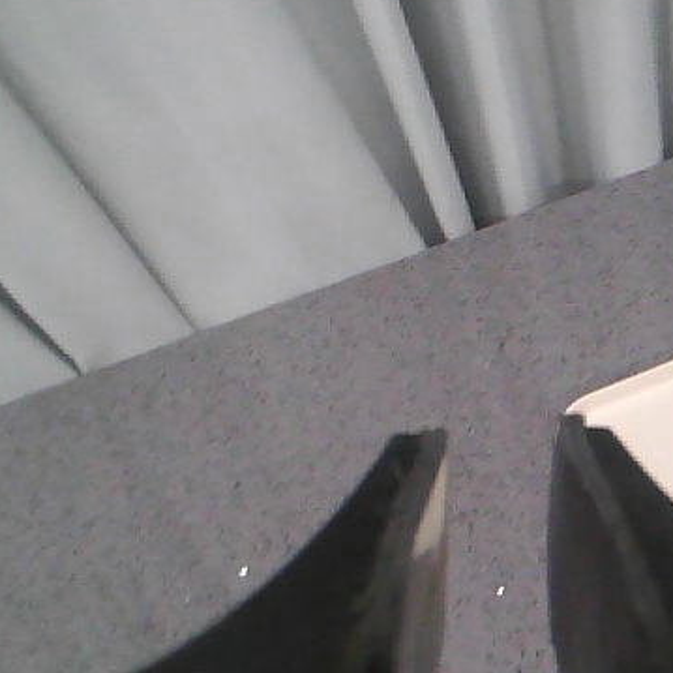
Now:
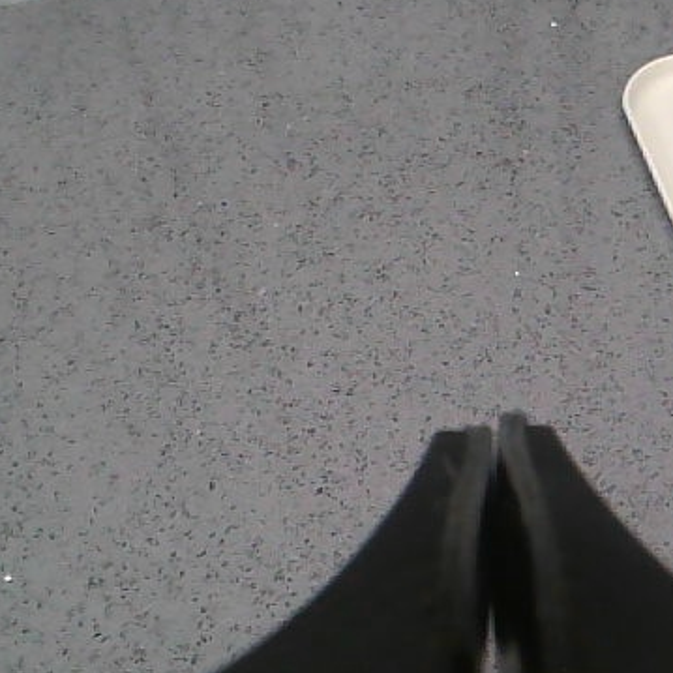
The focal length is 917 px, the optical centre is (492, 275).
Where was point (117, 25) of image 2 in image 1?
[93, 417]
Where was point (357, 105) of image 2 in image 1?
[321, 474]
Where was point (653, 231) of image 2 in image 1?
hidden
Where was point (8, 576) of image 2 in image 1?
out of view
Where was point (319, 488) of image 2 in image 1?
out of view
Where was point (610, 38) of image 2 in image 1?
[537, 374]
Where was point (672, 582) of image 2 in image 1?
on the gripper
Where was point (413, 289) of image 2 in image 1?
hidden
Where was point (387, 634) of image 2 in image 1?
on the gripper
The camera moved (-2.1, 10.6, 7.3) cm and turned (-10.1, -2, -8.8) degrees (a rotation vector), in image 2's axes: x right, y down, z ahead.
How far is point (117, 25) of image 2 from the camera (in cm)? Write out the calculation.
In image 1: (93, 417)
Lens distortion: small
With the camera's turn undone = (93, 417) rotated by (10.1, 2, 8.8) degrees = (128, 195)
Disparity in y = 195 - 25 = 170 px
Pixels from centre = 195 - 275 = -80 px
Depth = (focal length * move down - pixels from centre * move ahead) / disparity = (917 * 10.6 - (-80) * 7.3) / 170 = (9720.2 - (-584)) / 170 = 10304.2 / 170 = 60.6 cm
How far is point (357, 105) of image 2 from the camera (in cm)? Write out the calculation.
In image 1: (321, 474)
Lens distortion: small
With the camera's turn undone = (321, 474) rotated by (10.1, 2, 8.8) degrees = (341, 284)
Disparity in y = 284 - 105 = 179 px
Pixels from centre = 284 - 275 = 9 px
Depth = (focal length * move down - pixels from centre * move ahead) / disparity = (917 * 10.6 - 9 * 7.3) / 179 = (9720.2 - 65.7) / 179 = 9654.5 / 179 = 53.9 cm
